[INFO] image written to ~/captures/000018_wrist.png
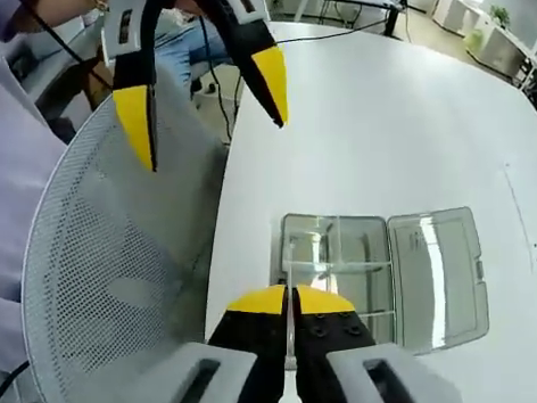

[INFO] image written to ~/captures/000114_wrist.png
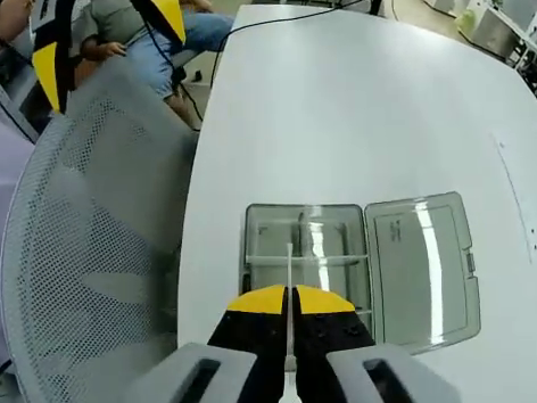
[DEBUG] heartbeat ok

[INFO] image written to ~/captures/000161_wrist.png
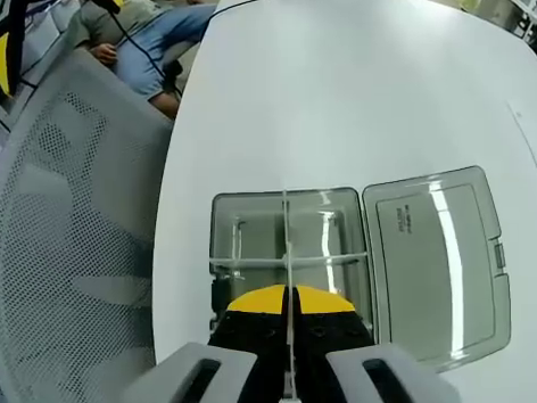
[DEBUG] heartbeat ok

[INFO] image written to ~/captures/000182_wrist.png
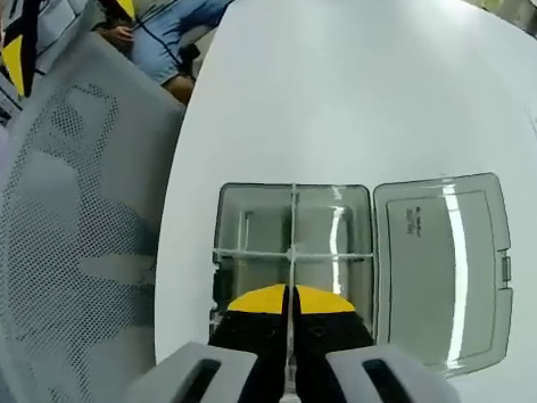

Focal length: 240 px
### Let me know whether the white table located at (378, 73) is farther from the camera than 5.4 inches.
Yes

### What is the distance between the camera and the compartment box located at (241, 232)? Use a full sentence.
From where the picture was taken, the compartment box located at (241, 232) is about 8.7 inches away.

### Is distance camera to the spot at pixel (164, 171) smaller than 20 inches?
Yes

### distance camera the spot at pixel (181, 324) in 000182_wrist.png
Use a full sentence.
Along the camera's viewing axis, the spot at pixel (181, 324) in 000182_wrist.png is 7.9 inches out.

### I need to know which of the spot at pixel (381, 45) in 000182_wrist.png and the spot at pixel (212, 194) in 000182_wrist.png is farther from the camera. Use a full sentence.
Between the spot at pixel (381, 45) in 000182_wrist.png and the spot at pixel (212, 194) in 000182_wrist.png, the more distant from the lens is the spot at pixel (381, 45) in 000182_wrist.png.

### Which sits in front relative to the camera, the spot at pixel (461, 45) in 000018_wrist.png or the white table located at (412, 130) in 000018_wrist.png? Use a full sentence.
Weighing the spot at pixel (461, 45) in 000018_wrist.png against the white table located at (412, 130) in 000018_wrist.png for camera distance, the nearer is the white table located at (412, 130) in 000018_wrist.png.

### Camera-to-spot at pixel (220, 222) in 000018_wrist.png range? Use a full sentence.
The spot at pixel (220, 222) in 000018_wrist.png sits 11.7 inches from the camera.

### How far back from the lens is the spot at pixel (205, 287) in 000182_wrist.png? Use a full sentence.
The estimated depth of the spot at pixel (205, 287) in 000182_wrist.png from the camera is 8.3 inches.

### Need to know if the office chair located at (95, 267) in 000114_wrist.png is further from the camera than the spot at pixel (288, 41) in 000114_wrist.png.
No

